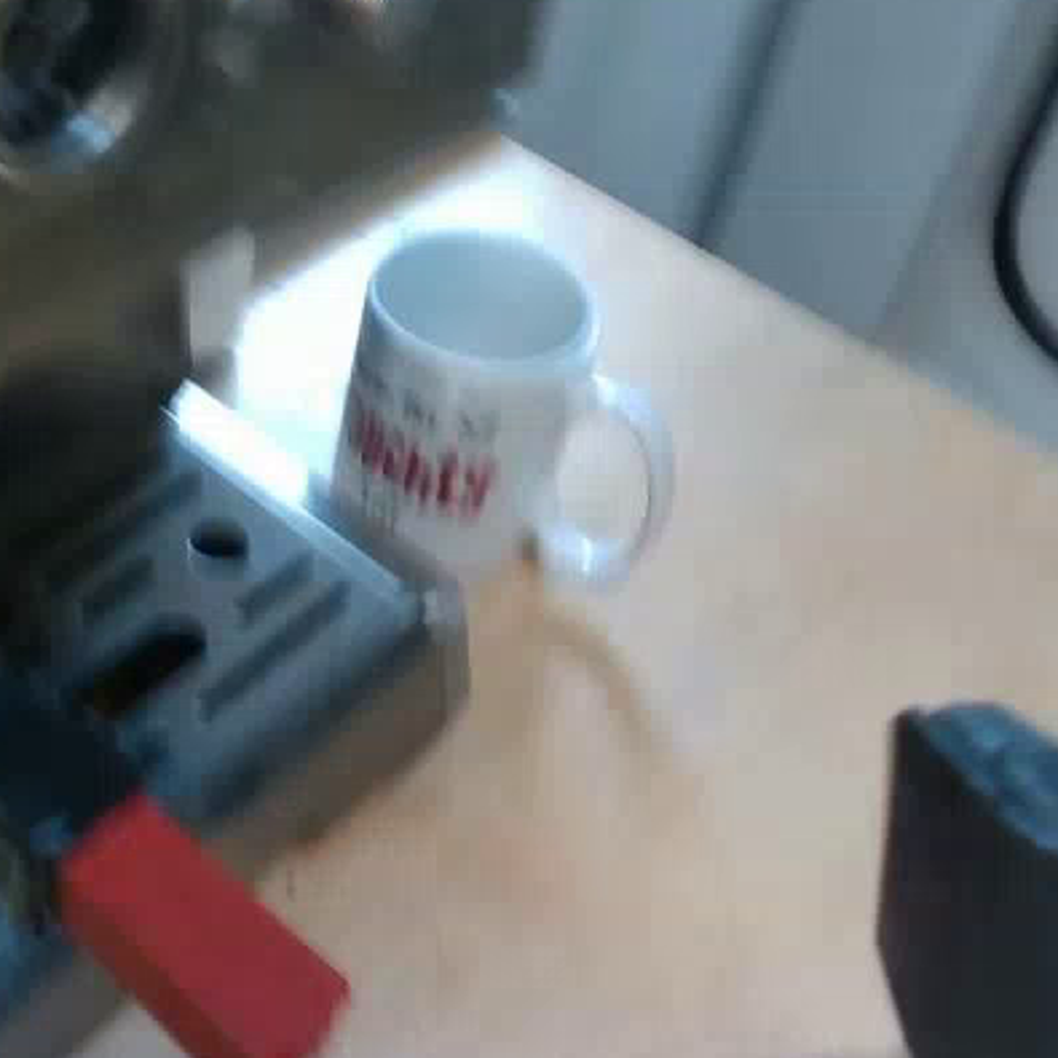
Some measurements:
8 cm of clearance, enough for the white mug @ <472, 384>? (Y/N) N
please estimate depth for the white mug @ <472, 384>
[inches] Close to 20.3 in.
